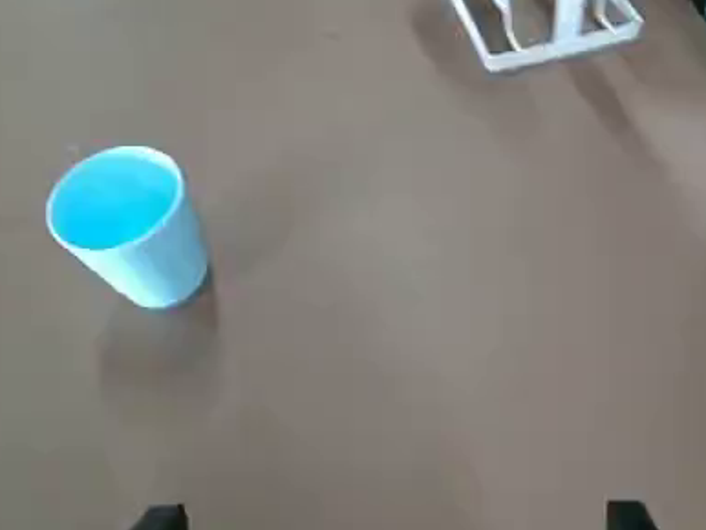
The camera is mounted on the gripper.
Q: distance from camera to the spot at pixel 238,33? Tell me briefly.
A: The spot at pixel 238,33 sits 62.2 cm from the camera.
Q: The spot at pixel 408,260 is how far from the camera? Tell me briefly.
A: The spot at pixel 408,260 lies at roughly 47.0 cm from the camera.
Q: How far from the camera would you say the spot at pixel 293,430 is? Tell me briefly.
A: The spot at pixel 293,430 has a depth from the camera of 42.0 cm.
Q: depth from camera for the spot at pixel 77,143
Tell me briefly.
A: The spot at pixel 77,143 appears at a camera distance of 57.5 cm.
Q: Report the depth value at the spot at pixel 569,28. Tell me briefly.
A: The distance from the camera to the spot at pixel 569,28 is 53.3 cm.
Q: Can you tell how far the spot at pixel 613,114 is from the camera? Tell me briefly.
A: Measured from the camera, the spot at pixel 613,114 is 51.4 cm away.
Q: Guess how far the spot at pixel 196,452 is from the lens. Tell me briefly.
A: The z-distance from the camera to the spot at pixel 196,452 is 42.3 cm.
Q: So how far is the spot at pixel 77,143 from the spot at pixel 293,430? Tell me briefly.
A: Between the spot at pixel 77,143 and the spot at pixel 293,430, the distance is 30.2 cm.
